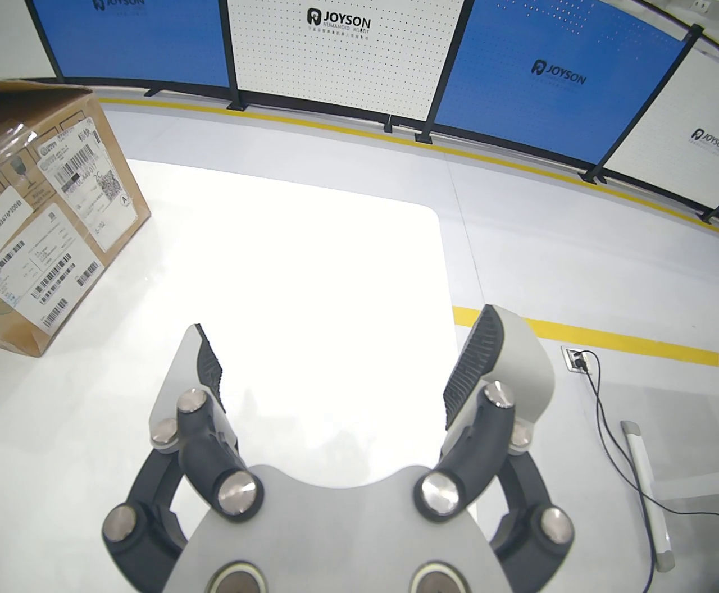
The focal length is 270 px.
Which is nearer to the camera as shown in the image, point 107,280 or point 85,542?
point 85,542

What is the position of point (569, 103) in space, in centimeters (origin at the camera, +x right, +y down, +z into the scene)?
(162.2, -146.0, 179.0)

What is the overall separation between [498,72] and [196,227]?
2374 millimetres

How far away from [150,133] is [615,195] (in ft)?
11.684

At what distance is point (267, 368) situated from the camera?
0.283 meters

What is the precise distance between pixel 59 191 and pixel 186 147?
182.7 cm

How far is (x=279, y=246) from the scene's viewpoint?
1.243 ft

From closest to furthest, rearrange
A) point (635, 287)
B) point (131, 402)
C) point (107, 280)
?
point (131, 402) < point (107, 280) < point (635, 287)

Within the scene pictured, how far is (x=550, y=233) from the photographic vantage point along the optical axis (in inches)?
62.87

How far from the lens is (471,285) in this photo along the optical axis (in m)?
1.265

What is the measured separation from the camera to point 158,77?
1.946 meters

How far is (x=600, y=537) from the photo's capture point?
793 millimetres

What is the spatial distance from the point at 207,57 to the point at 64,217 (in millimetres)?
2434

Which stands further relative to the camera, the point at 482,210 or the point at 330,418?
the point at 482,210

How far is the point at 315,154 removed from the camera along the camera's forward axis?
1786mm

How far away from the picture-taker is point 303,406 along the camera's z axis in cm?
26.6

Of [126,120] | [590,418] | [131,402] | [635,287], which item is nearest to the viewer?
[131,402]

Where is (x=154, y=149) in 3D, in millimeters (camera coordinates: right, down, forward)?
(-1210, -952, 1618)

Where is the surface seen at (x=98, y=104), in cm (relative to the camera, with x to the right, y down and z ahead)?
(-26.2, -20.9, 25.9)

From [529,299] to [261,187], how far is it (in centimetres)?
131.1

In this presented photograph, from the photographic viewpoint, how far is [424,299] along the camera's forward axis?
35.9 cm

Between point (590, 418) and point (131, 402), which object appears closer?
point (131, 402)

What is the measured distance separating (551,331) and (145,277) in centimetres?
144.4
